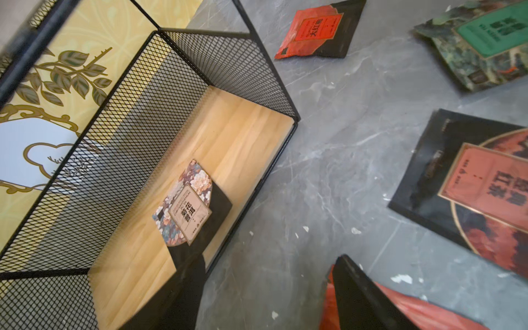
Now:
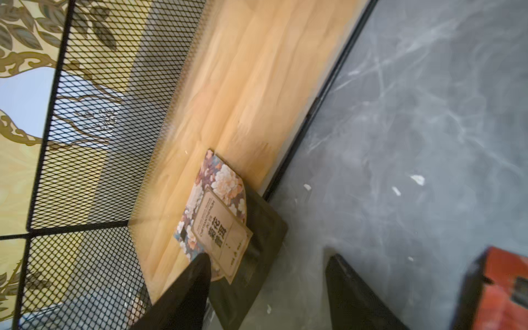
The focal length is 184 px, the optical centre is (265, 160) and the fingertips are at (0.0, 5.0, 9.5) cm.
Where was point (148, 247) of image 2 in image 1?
[110, 294]
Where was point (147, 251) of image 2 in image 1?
[108, 298]
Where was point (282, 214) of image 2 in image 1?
[234, 253]
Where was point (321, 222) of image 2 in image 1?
[257, 257]
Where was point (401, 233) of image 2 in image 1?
[298, 260]
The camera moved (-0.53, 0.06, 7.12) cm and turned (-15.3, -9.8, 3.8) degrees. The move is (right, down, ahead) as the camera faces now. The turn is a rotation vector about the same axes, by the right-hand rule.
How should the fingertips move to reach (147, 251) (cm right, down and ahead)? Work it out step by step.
In image 1: (108, 298)
Lens distortion: small, but non-square pixels can throw off triangulation
Estimated depth ~ 19.4 cm
Right of the camera ~ -12.5 cm
Down from the camera ~ 9.0 cm
From the fingertips = (right, down, depth) - fingertips = (-12.5, 9.0, 19.4) - (0.0, 5.0, 9.5) = (-12.5, 4.0, 9.9) cm
Between the fingers? no
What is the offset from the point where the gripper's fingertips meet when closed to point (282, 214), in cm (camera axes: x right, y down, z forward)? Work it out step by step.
In image 1: (234, 253)
Lens distortion: small, but non-square pixels can throw off triangulation
Estimated depth ~ 11.9 cm
Right of the camera ~ 1.1 cm
Down from the camera ~ 3.3 cm
From the fingertips = (right, down, depth) - fingertips = (1.1, 3.3, 11.9) - (0.0, 5.0, 9.5) = (1.1, -1.7, 2.4) cm
Between the fingers? no
